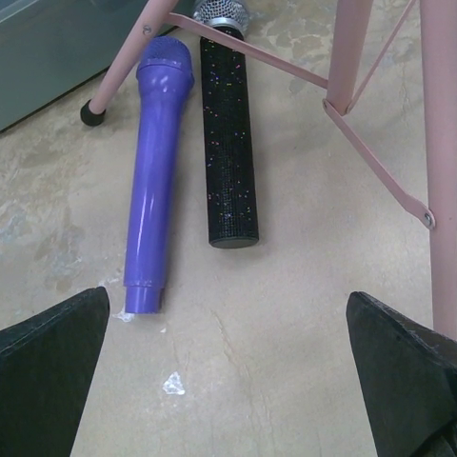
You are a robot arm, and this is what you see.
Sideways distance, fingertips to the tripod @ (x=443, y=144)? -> Something like 9.2 cm right.
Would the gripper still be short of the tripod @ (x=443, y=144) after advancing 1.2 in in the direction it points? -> Yes.
